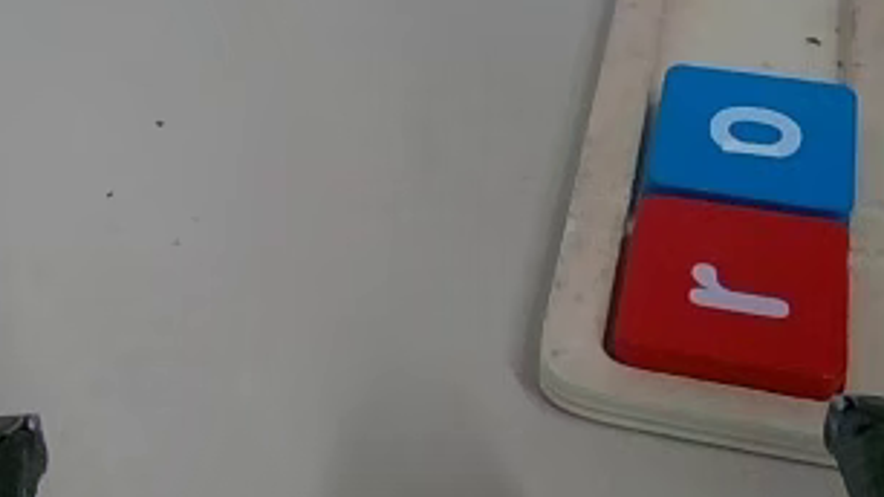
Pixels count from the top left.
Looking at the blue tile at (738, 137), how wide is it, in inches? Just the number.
1.2

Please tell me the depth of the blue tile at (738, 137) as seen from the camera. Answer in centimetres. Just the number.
18.4

